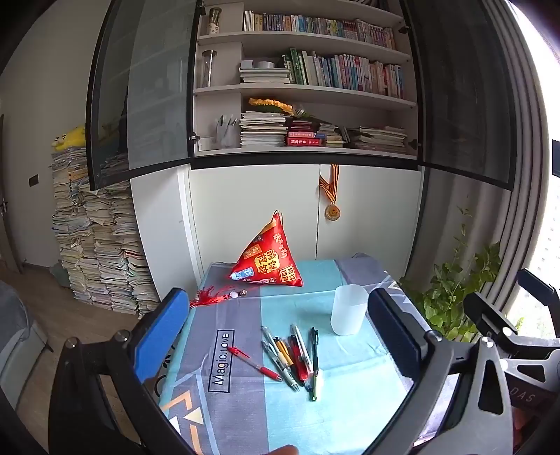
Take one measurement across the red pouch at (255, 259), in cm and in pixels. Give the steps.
Actual size ~ 15.5 cm
Endpoints: (232, 267), (288, 248)
Size in pixels = sqrt((288 - 232)**2 + (267 - 248)**2) = 59 px
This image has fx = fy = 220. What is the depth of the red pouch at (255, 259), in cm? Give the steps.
Depth = focal length * actual size / size in pixels = 220 * 15.5 / 59 = 57.8 cm
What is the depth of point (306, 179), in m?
0.814
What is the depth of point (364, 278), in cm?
60.9
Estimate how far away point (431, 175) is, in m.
0.845
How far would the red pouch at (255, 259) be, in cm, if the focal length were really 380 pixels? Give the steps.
Depth = focal length * actual size / size in pixels = 380 * 15.5 / 59 = 99.8 cm
